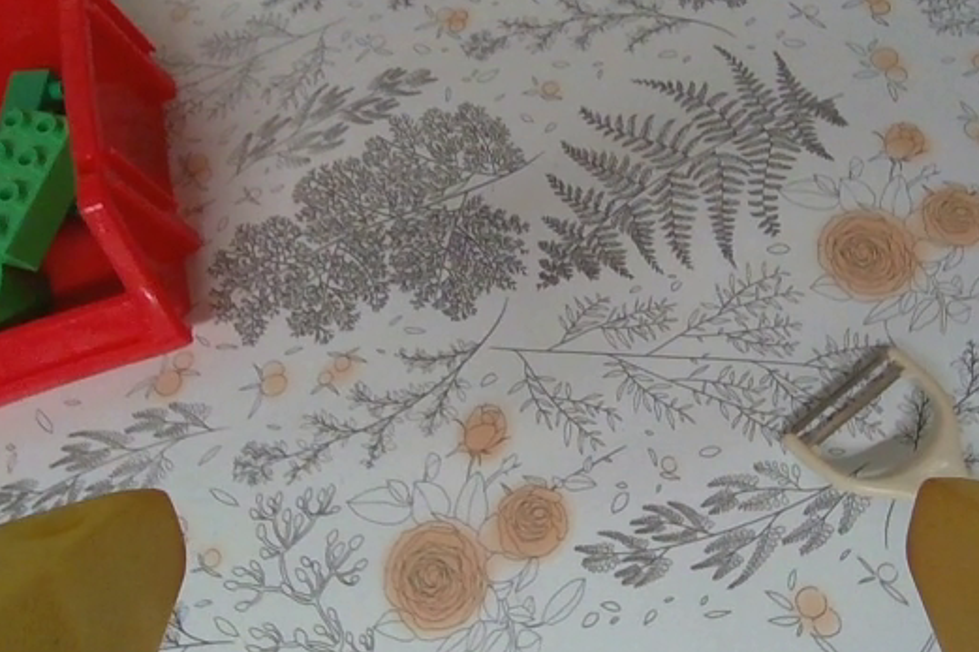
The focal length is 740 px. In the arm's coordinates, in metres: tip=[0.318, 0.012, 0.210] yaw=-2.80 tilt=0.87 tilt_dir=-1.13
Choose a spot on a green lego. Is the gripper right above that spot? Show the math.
Green lego: at (15, 201)
Spot straight below the gripper: (604, 557)
Offset right in the image: about -0.226 m
Offset up in the image: about 0.132 m
Image right, in the arm's axes = (cos(yaw), sin(yaw)) = (cos(-2.80), sin(-2.80)) = (-0.942, -0.335)
Image up, in the arm's axes = (-sin(yaw), cos(yaw)) = (0.335, -0.942)
Move = offset right * image right + offset up * image up = -0.226 * (-0.942, -0.335) + 0.132 * (0.335, -0.942) = (0.257, -0.049) m
Target = tip + move = (0.318, 0.012) + (0.257, -0.049) = (0.575, -0.037) m
Distance to move = sqrt(0.257^2 + (-0.049)^2) = 0.262 m
Lined up (within 0.02 m)? 0.262 >= 0.02, so no
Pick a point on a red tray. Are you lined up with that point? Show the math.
Red tray: at (19, 10)
Spot straight below the gripper: (604, 557)
Offset right in the image: about -0.248 m
Offset up in the image: about 0.228 m
Image right, in the arm's axes = (cos(yaw), sin(yaw)) = (cos(-2.80), sin(-2.80)) = (-0.942, -0.335)
Image up, in the arm's axes = (-sin(yaw), cos(yaw)) = (0.335, -0.942)
Move = offset right * image right + offset up * image up = -0.248 * (-0.942, -0.335) + 0.228 * (0.335, -0.942) = (0.310, -0.132) m
Target = tip + move = (0.318, 0.012) + (0.310, -0.132) = (0.628, -0.120) m
Distance to move = sqrt(0.310^2 + (-0.132)^2) = 0.337 m
Lined up (within 0.02 m)? 0.337 >= 0.02, so no
